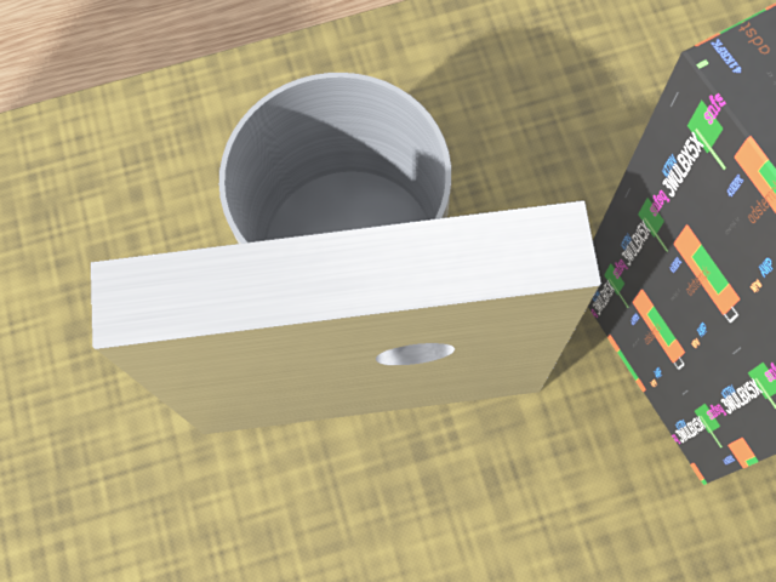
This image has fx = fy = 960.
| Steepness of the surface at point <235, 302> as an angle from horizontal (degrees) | 0 |
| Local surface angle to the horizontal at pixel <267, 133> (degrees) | 89 |
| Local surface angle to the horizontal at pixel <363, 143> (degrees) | 86 |
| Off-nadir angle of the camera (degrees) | 18 |
